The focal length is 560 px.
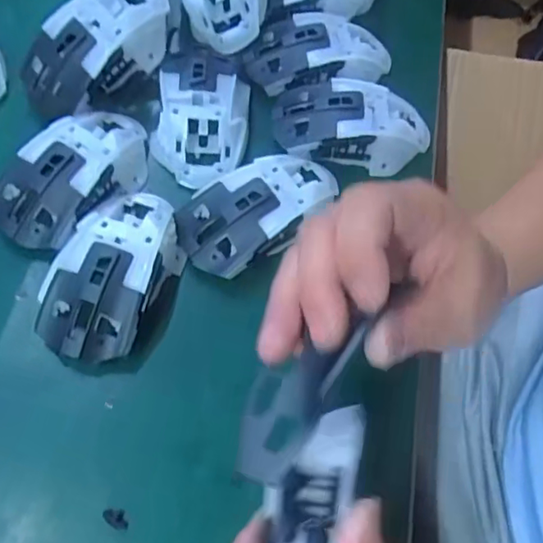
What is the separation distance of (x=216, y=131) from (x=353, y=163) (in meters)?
0.10

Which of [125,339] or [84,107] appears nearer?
[125,339]

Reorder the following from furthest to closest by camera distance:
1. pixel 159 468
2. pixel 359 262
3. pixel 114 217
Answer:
1. pixel 114 217
2. pixel 159 468
3. pixel 359 262

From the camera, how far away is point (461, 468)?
1.319 feet

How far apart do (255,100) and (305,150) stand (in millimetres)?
66

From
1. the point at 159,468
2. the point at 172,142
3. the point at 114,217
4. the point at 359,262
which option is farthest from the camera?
the point at 172,142

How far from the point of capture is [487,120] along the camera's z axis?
0.54 metres

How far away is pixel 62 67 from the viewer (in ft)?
1.24

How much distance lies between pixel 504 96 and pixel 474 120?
36 mm

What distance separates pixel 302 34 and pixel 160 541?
34.7 centimetres

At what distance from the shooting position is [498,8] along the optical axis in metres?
0.80

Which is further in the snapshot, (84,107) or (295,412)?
(84,107)

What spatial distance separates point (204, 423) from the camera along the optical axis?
31.8 centimetres

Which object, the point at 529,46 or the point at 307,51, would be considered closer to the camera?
the point at 307,51

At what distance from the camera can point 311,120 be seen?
1.275 ft

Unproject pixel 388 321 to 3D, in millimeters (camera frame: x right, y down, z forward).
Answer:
(43, 18, 205)

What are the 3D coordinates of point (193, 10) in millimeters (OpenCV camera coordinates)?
(-60, -201, 427)

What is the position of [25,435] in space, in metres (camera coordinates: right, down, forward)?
(-0.134, 0.090, 0.306)

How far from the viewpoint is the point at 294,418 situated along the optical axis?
0.22 m

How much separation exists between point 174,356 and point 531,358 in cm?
26.5

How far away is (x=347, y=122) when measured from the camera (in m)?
0.38

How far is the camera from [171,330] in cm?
34.2

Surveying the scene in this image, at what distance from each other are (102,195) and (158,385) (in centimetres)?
13.2
